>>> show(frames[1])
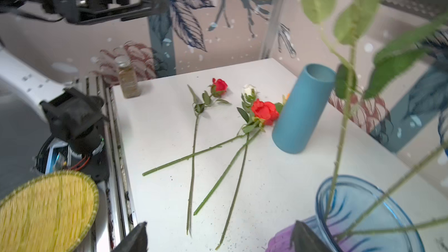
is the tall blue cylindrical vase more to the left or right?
right

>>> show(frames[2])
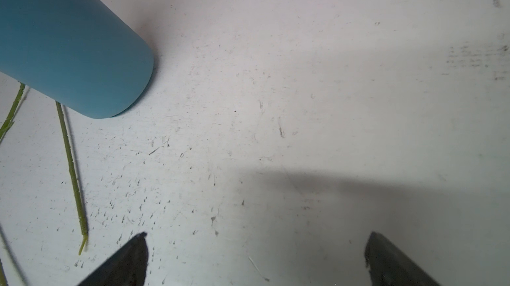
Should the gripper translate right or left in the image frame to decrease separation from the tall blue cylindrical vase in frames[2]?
left

